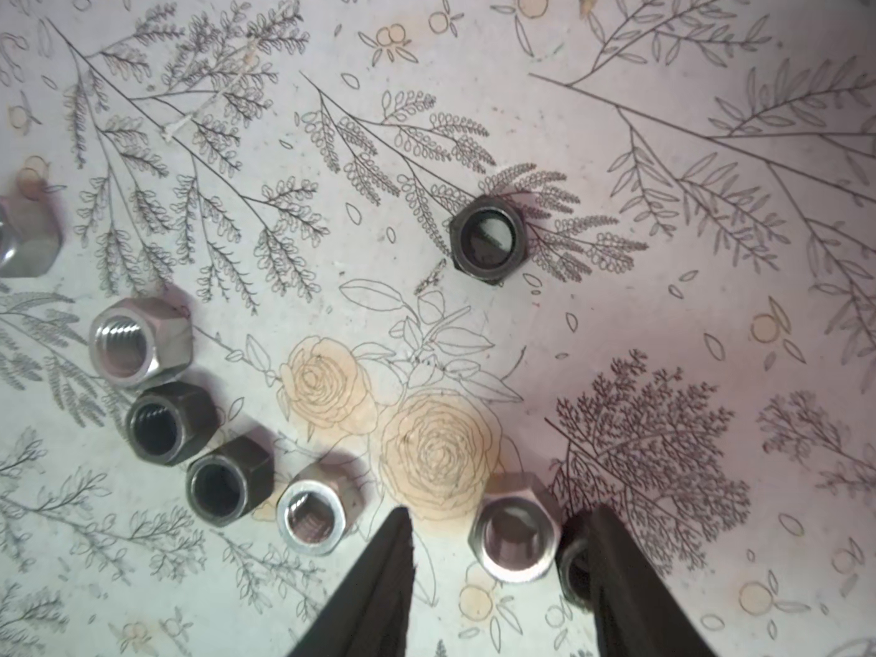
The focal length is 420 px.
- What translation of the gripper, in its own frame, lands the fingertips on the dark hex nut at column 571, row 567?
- 2.0 centimeters to the right, 2.6 centimeters down, 0.9 centimeters forward
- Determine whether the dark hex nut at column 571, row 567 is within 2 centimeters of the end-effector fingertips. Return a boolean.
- False
